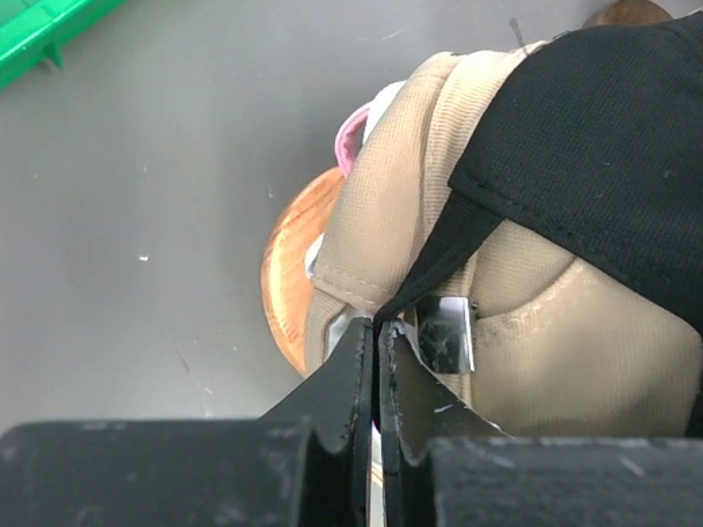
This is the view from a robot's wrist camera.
Operator: What depth does the camera see the surface at x=406, y=18 at? (Unit: inches) A rough figure will do.
Robot: 15
Operator: Check whether the distance from the camera to the surface at x=655, y=70 exceeds 10 in. Write 1 for yes and 0 for no.
Robot: 0
Operator: the depth at the surface at x=549, y=352? (Unit: inches) A rough figure will do.
Robot: 6
Operator: Give me the range from the camera to the surface at x=541, y=195. (Unit: inches) A rough figure will do.
Robot: 5
Operator: Please verify whether the lens is less than 26 in from the surface at x=95, y=256. Write 1 for yes and 0 for no.
Robot: 1
Operator: which is nearer, the surface at x=222, y=8 or the surface at x=657, y=346
Robot: surface at x=657, y=346
